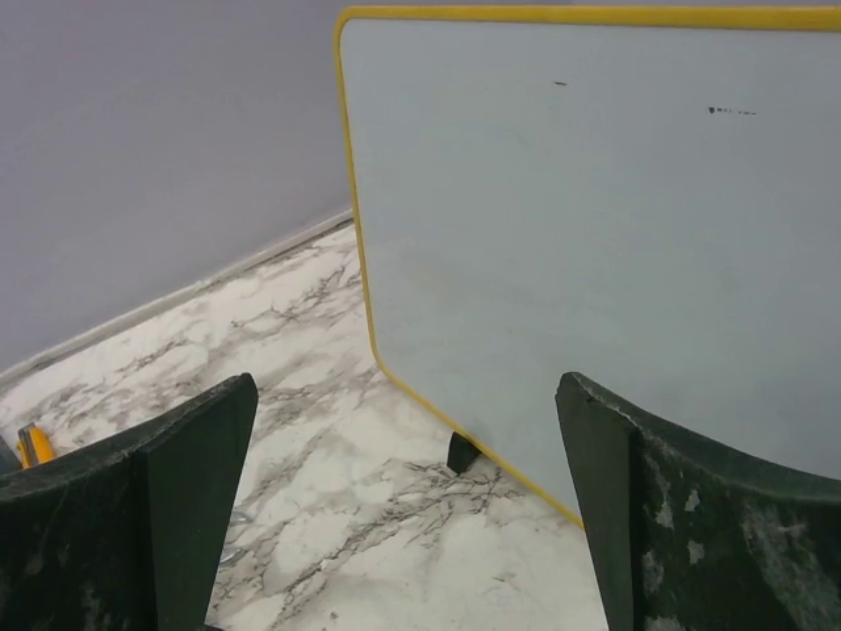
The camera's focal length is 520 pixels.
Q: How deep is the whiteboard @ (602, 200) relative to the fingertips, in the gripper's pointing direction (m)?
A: 0.100
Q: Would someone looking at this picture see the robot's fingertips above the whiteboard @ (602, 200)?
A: no
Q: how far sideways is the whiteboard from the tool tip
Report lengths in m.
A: right: 0.083
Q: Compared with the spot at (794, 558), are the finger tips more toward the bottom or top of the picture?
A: top
